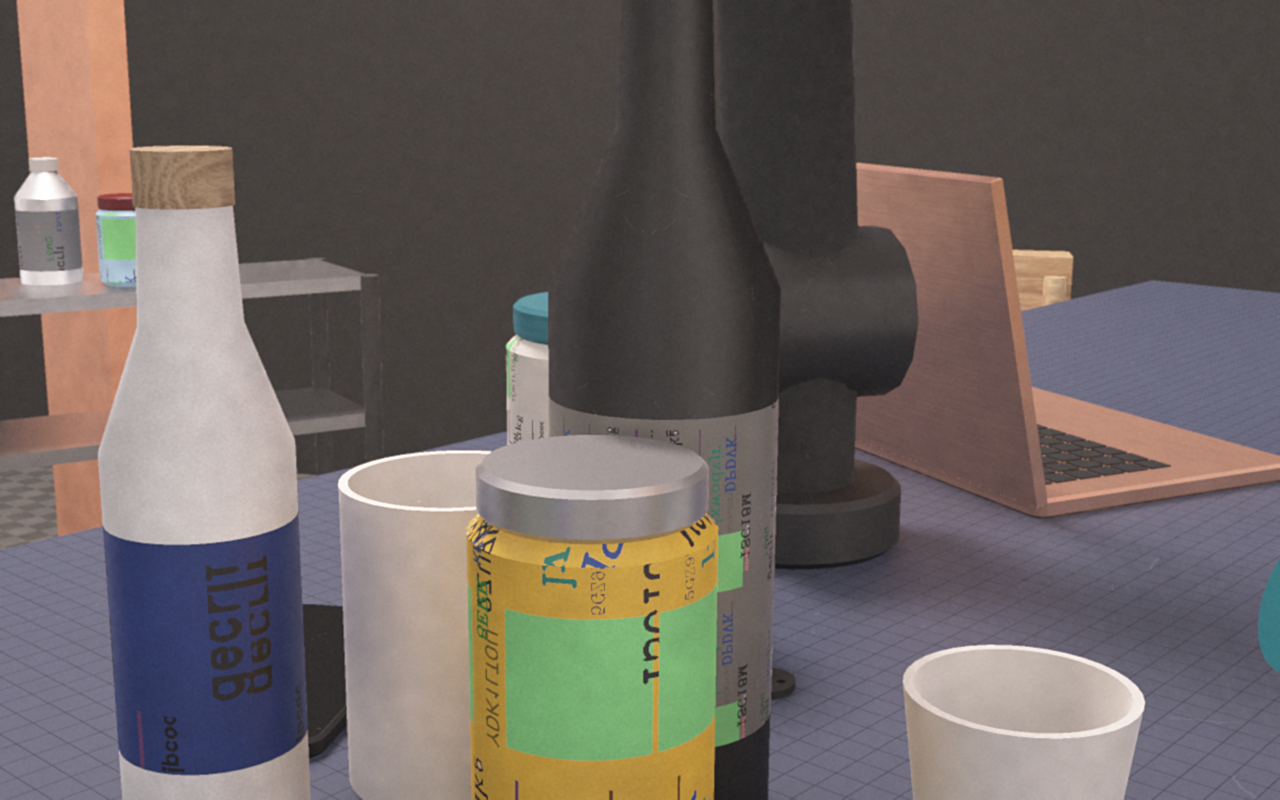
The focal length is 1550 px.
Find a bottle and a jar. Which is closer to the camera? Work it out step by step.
Bottle: pixel (200, 514), depth ≈ 46.4 cm
Jar: pixel (592, 622), depth ≈ 41.4 cm
Comparison: 41.4 < 46.4
Closer to the camera: jar
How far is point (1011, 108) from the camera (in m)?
3.529
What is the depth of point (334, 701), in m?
0.615
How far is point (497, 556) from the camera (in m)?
0.421
